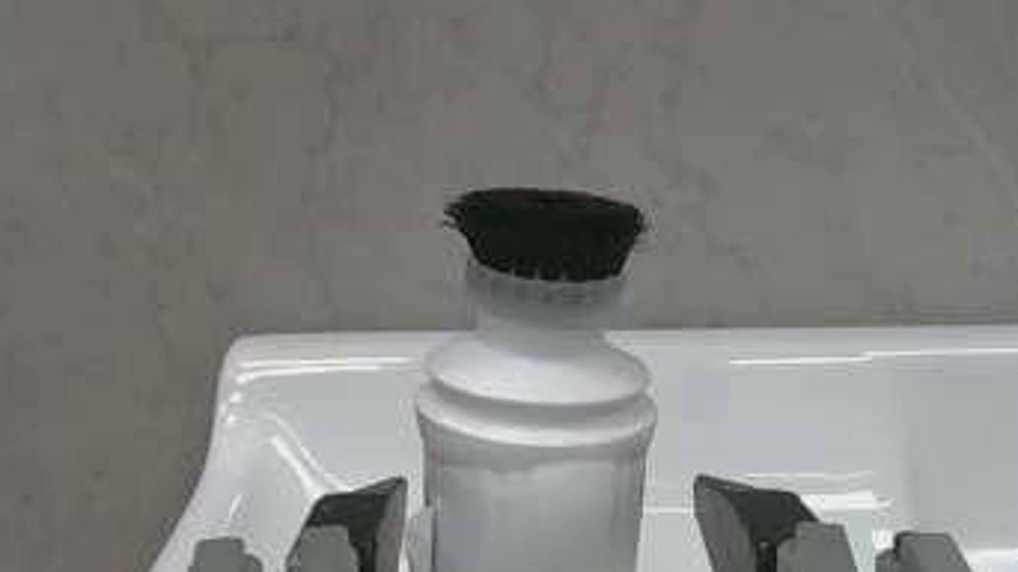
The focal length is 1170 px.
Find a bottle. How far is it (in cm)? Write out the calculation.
Pixel: (534, 409)
Edges: (418, 402), (650, 402)
Size in the image = 650 - 418 = 232 px
True size: about 3.7 cm
Distance from the camera = focal length * true size / size in the image = 1170 * 3.7 / 232 = 18.7 cm
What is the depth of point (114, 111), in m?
0.378
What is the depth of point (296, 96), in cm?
37.7
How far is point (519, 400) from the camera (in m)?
0.179
